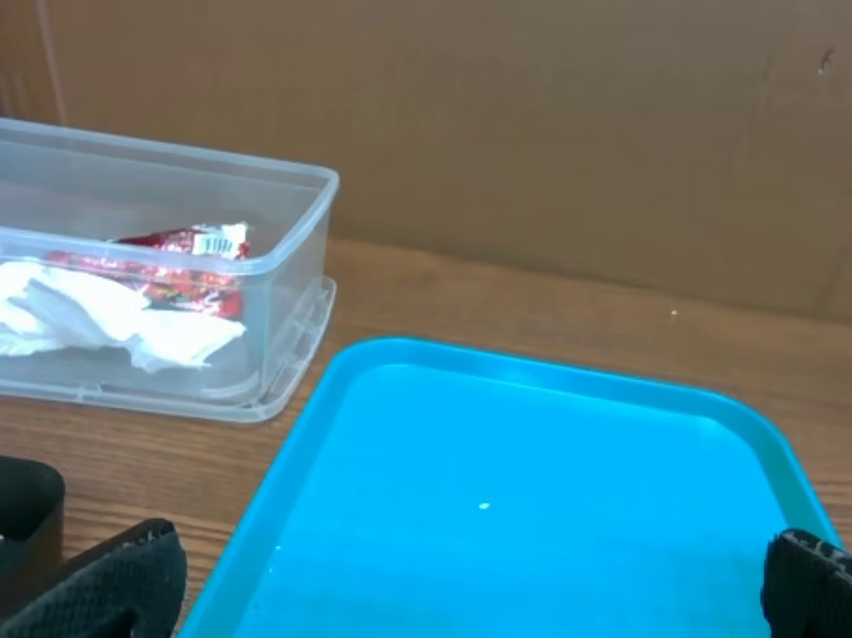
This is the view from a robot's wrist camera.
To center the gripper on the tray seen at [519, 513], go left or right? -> right
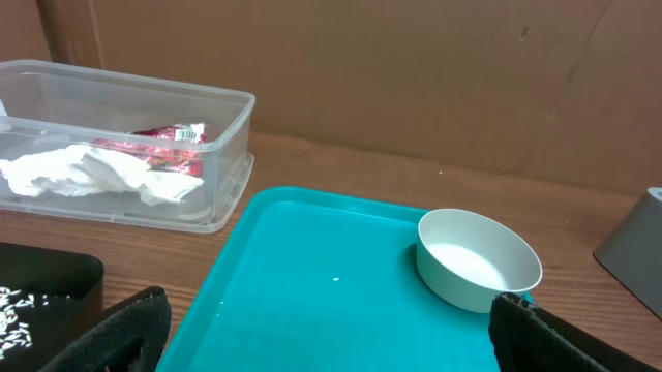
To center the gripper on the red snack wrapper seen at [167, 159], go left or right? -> left
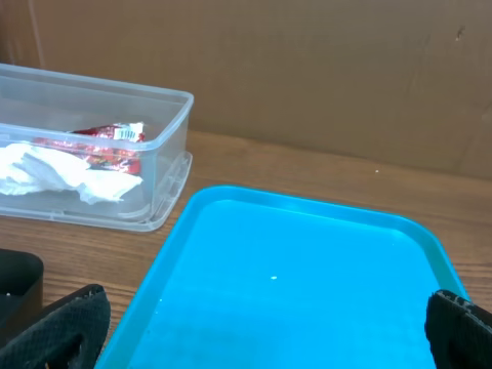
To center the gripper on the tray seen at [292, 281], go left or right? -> right
